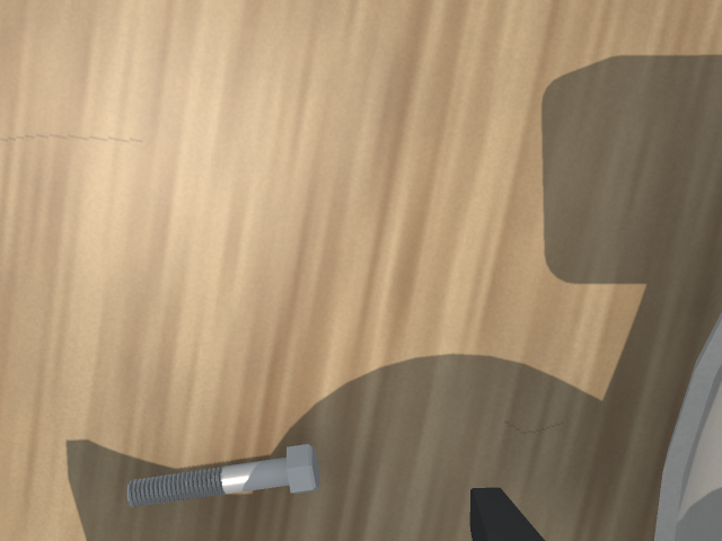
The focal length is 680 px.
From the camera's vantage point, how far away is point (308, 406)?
0.15 meters

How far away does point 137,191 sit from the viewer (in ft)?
0.46

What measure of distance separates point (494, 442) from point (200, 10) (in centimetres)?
10.9

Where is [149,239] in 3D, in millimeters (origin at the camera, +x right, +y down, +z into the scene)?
(-44, -7, 143)

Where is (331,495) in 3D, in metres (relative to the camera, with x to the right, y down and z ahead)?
(-0.007, 0.050, 0.151)

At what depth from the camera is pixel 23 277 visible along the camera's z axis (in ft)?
0.47

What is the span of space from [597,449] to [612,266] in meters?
0.04

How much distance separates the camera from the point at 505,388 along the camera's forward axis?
147mm

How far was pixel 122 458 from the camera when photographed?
0.15 meters

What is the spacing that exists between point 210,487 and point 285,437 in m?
0.02

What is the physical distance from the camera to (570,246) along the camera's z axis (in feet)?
0.47

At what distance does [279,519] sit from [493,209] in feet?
0.27

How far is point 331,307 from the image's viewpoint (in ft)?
0.47

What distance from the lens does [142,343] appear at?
147mm

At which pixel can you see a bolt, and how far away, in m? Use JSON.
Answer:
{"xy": [230, 479], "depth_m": 0.143}
